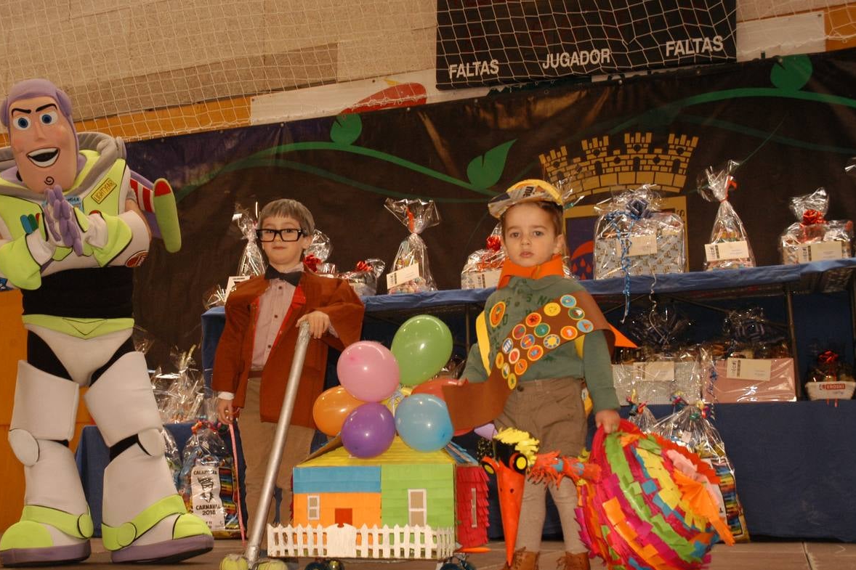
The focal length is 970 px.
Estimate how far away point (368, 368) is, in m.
2.678
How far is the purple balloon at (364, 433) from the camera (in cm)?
259.4
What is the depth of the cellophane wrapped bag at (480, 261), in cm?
469.5
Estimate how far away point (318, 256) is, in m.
5.176
